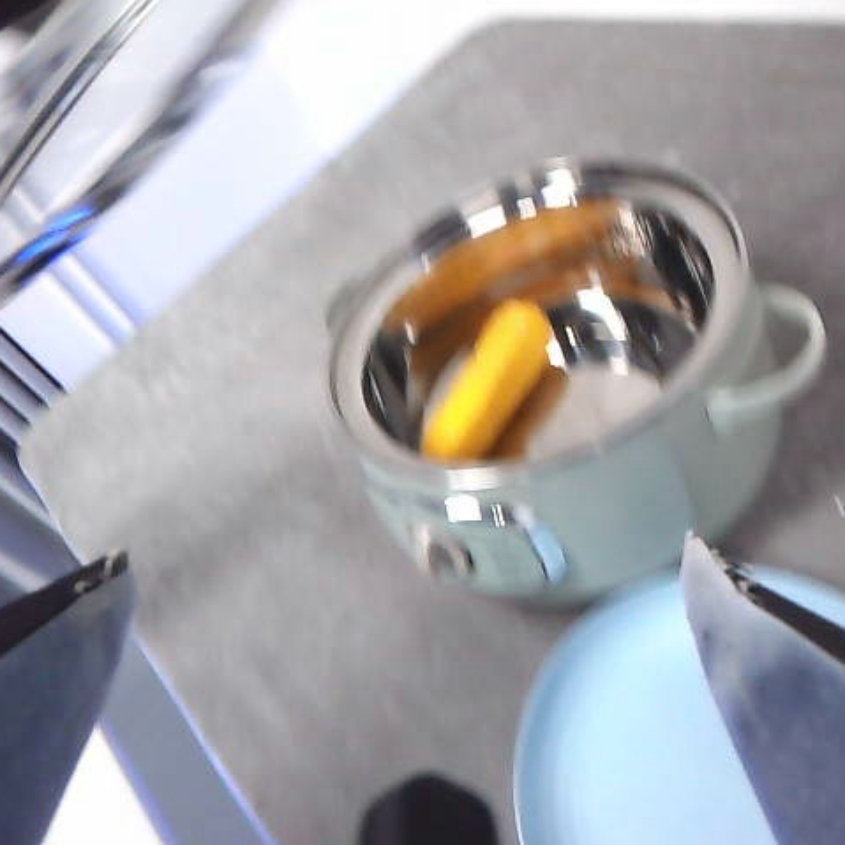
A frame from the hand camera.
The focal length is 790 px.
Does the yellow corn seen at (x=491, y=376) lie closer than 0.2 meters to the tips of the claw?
No
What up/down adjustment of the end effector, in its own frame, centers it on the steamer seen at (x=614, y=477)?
Down by 0.09 meters
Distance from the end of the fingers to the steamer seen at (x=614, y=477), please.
Around 0.25 meters
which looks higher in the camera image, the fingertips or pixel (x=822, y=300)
Pixel (x=822, y=300)
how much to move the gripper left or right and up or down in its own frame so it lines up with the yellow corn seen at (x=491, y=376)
Right by 0.05 meters / down by 0.08 meters
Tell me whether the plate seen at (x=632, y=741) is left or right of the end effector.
Right
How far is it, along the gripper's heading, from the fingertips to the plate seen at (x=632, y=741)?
Around 0.20 meters
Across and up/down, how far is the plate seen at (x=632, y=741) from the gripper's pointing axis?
Right by 0.11 meters / down by 0.22 meters
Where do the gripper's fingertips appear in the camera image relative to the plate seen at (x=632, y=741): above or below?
Above
